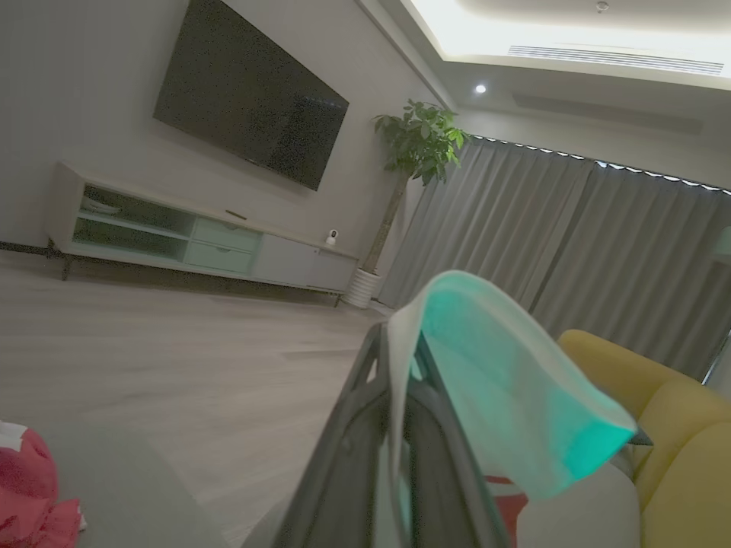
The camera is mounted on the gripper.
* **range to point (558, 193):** 340.2 centimeters
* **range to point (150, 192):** 198.2 centimeters
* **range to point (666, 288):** 280.6 centimeters
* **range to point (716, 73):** 211.0 centimeters
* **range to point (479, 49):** 308.6 centimeters
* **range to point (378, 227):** 384.3 centimeters
